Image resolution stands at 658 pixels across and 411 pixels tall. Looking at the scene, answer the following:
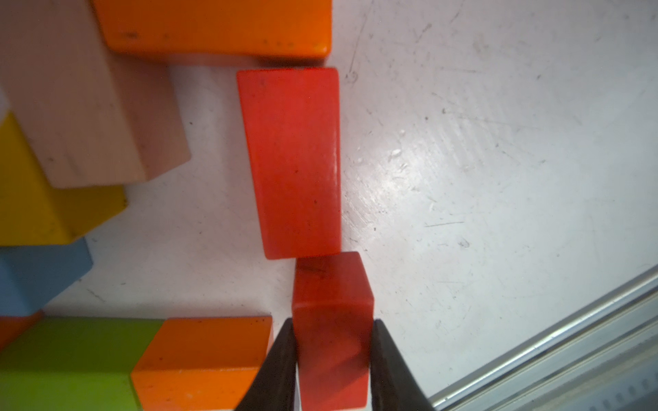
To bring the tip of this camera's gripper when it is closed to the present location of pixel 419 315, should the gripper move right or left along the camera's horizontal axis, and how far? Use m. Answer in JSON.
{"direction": "right", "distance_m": 0.057}

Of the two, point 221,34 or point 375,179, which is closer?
point 221,34

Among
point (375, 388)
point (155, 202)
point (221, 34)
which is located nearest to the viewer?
point (221, 34)

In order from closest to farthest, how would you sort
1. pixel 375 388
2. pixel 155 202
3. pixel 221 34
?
pixel 221 34
pixel 375 388
pixel 155 202

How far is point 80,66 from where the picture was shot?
6.1 cm

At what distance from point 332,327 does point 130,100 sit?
0.095m

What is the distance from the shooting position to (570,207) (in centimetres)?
12.7

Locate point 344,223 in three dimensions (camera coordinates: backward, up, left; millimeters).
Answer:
(-118, -10, -7)

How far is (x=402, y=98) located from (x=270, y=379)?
4.16 inches

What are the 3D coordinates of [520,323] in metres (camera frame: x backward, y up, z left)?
(-0.159, -0.078, -0.131)

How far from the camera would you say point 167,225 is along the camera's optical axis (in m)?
0.110

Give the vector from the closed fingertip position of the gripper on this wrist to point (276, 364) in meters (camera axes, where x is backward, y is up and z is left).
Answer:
(0.025, 0.004, 0.017)

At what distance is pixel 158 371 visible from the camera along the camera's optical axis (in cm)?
10.5

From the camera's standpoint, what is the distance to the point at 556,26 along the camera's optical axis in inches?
3.68

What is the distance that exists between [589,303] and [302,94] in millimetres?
227

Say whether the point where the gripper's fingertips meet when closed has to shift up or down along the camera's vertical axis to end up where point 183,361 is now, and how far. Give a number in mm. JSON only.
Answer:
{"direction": "down", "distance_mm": 21}

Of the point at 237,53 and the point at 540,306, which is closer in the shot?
the point at 237,53

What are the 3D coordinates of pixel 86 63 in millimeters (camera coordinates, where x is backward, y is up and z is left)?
(-61, 34, 65)

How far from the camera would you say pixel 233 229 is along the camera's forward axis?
0.114 m

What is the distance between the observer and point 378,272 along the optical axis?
0.131 metres

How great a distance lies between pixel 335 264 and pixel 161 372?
0.093 metres

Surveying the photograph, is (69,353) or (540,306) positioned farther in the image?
(540,306)

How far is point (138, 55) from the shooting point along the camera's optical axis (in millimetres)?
66

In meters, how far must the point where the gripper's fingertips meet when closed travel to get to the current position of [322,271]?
0.023

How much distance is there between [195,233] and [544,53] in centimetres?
17.3

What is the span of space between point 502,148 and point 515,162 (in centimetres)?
1.1

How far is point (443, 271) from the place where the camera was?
0.135m
